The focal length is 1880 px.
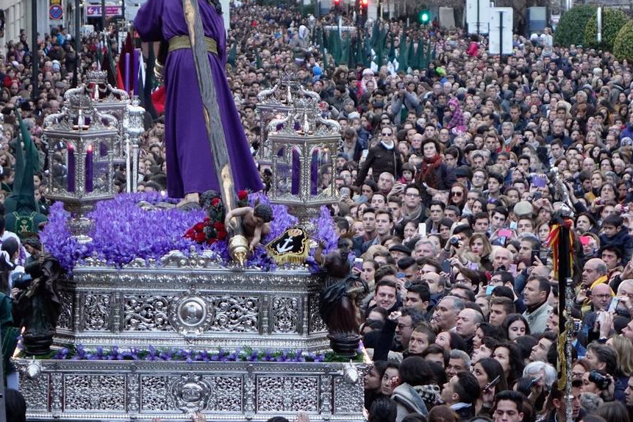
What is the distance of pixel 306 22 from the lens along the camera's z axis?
73.9 metres

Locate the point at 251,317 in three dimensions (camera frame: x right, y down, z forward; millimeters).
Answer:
(-401, 651, 11544)

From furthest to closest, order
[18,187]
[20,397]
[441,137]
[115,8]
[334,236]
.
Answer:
[115,8], [441,137], [18,187], [334,236], [20,397]

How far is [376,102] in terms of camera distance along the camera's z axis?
111 ft

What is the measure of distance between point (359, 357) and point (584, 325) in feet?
8.90

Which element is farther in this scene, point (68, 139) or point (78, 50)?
point (78, 50)

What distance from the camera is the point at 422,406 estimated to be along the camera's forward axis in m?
10.4

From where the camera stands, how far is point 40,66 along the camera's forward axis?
143ft

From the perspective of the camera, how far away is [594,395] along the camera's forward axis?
10.7 meters

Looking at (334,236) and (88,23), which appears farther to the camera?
(88,23)

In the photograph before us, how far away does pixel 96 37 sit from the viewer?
173 ft

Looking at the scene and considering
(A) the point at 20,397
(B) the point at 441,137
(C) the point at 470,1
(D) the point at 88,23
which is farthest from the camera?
(D) the point at 88,23

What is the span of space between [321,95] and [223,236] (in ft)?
77.6

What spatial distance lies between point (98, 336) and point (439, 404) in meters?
2.31

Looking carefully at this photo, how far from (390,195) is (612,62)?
23.3 metres

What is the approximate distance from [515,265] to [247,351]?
17.4 ft

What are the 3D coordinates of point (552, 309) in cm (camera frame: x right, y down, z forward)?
(175, 73, 1388)

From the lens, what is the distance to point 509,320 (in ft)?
42.6

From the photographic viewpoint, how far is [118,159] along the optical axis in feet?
46.2

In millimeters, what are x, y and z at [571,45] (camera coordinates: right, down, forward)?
(7009, -4554, 51315)

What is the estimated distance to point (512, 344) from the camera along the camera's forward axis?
38.1 feet

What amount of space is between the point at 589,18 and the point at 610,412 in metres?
41.5

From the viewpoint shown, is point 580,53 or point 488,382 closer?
point 488,382
